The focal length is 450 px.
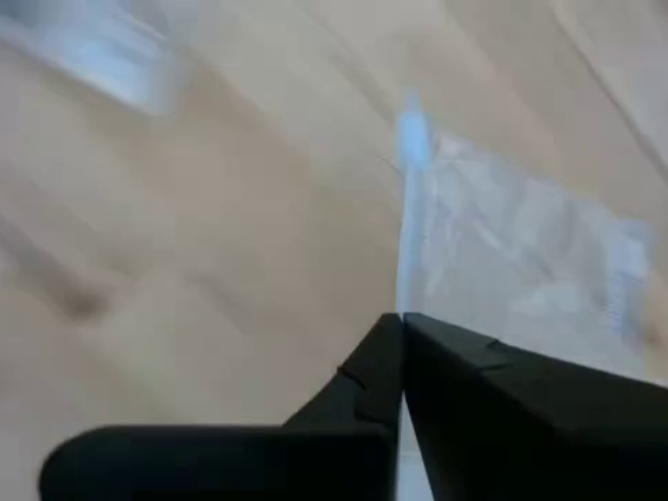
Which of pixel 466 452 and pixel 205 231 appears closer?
pixel 466 452

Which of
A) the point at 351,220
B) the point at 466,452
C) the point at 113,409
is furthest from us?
the point at 351,220

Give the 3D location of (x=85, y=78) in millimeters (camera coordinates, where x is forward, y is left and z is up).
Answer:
(142, 77, 53)

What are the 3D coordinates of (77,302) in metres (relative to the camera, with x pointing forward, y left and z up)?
(0.138, 0.077, -0.016)

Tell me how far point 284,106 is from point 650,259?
0.574 ft

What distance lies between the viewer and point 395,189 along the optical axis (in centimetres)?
16.7

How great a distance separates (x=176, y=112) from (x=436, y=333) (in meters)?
0.111

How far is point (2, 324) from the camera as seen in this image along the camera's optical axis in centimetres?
13.3

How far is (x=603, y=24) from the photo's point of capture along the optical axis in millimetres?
199

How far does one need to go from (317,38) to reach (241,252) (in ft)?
0.269

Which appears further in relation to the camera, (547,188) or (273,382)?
(547,188)

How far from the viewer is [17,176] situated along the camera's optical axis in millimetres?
136

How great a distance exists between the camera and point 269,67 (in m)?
0.158

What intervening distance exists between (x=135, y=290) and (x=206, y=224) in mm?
30

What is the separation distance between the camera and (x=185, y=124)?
149mm

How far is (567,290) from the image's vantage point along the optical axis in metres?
0.184

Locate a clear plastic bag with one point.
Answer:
[521, 258]

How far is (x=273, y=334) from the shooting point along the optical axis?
15.2cm
